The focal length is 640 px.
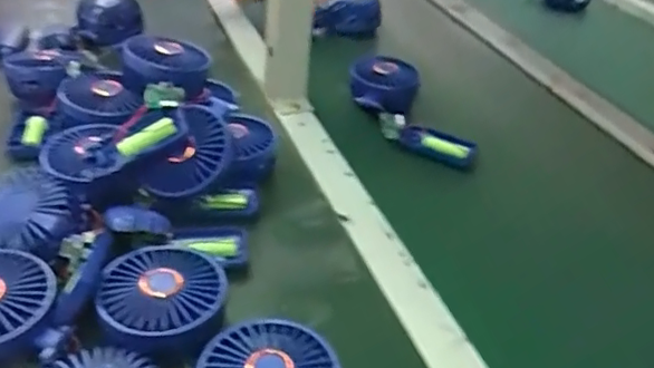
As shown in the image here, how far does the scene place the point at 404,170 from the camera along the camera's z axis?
0.769 m

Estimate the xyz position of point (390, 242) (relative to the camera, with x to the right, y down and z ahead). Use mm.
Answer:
(56, 52, 568)

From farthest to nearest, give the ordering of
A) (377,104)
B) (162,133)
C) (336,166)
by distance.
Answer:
(377,104)
(336,166)
(162,133)

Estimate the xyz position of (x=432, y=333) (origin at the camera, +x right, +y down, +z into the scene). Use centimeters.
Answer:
(8.0, 11.4, 48.2)

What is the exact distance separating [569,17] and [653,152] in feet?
1.650

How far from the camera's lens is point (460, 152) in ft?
2.322

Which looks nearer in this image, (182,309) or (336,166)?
(182,309)

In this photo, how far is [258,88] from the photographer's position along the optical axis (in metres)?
0.782

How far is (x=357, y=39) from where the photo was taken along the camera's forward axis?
3.138 ft

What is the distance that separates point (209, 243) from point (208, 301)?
0.277 ft

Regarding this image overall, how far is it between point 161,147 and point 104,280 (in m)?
0.136

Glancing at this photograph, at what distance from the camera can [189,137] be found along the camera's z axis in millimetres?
543

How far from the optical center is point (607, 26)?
1.137 meters

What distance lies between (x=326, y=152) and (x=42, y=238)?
11.91 inches

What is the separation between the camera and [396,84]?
762 millimetres

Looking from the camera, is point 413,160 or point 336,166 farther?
point 413,160

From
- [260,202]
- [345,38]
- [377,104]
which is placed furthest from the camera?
[345,38]

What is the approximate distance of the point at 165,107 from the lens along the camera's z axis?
1.809ft

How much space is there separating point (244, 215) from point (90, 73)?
22.8 cm

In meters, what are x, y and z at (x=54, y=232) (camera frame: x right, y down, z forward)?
(-0.208, 0.037, 0.485)

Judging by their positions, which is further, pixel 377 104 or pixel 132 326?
pixel 377 104

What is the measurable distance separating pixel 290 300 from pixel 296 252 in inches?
2.41

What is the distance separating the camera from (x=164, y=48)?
644 millimetres
